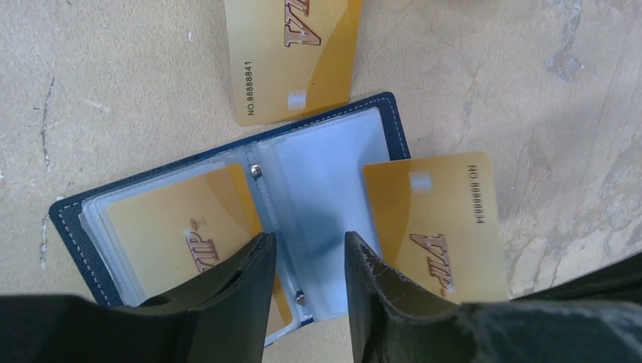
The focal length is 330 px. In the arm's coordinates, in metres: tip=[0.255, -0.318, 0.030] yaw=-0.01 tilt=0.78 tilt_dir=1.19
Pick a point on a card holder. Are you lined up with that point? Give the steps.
Card holder: at (308, 155)
Where the gripper would land if lowered vertically: (302, 233)
Error right in the picture ≈ 0.004 m
Error up in the picture ≈ 0.038 m
Picture right, in the arm's axes = (cos(yaw), sin(yaw)) = (cos(-0.01), sin(-0.01)) = (1.000, -0.010)
Picture up, in the arm's axes = (-sin(yaw), cos(yaw)) = (0.010, 1.000)
Move = error right · picture right + error up · picture up = 0.004 · (1.000, -0.010) + 0.038 · (0.010, 1.000) = (0.004, 0.038) m
Target = tip + move = (0.255, -0.318) + (0.004, 0.038) = (0.259, -0.280) m
Length of the move = √(0.004² + 0.038²) = 0.038 m
Lined up (within 0.02 m)? 0.038 ≥ 0.02, so no
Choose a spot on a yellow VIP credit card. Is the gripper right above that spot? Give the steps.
Yellow VIP credit card: at (293, 35)
Where the gripper would land if lowered vertically: (302, 233)
Error right in the picture ≈ -0.003 m
Error up in the picture ≈ 0.092 m
Picture right, in the arm's axes = (cos(yaw), sin(yaw)) = (cos(-0.01), sin(-0.01)) = (1.000, -0.010)
Picture up, in the arm's axes = (-sin(yaw), cos(yaw)) = (0.010, 1.000)
Move = error right · picture right + error up · picture up = -0.003 · (1.000, -0.010) + 0.092 · (0.010, 1.000) = (-0.002, 0.092) m
Target = tip + move = (0.255, -0.318) + (-0.002, 0.092) = (0.253, -0.226) m
Length of the move = √((-0.002)² + 0.092²) = 0.092 m
Lined up (within 0.02 m)? 0.092 ≥ 0.02, so no
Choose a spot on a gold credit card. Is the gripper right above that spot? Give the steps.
Gold credit card: at (188, 222)
Where the gripper would land if lowered vertically: (302, 233)
Error right in the picture ≈ -0.051 m
Error up in the picture ≈ 0.010 m
Picture right, in the arm's axes = (cos(yaw), sin(yaw)) = (cos(-0.01), sin(-0.01)) = (1.000, -0.010)
Picture up, in the arm's axes = (-sin(yaw), cos(yaw)) = (0.010, 1.000)
Move = error right · picture right + error up · picture up = -0.051 · (1.000, -0.010) + 0.010 · (0.010, 1.000) = (-0.051, 0.011) m
Target = tip + move = (0.255, -0.318) + (-0.051, 0.011) = (0.204, -0.307) m
Length of the move = √((-0.051)² + 0.011²) = 0.052 m
Lined up (within 0.02 m)? 0.052 ≥ 0.02, so no
